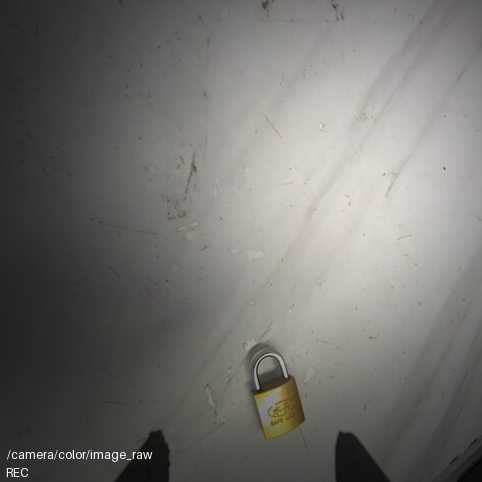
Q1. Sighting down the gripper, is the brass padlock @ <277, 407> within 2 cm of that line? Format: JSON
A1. {"answer": false}

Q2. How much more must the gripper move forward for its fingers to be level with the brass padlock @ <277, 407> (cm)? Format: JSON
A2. {"answer_cm": 6.1}

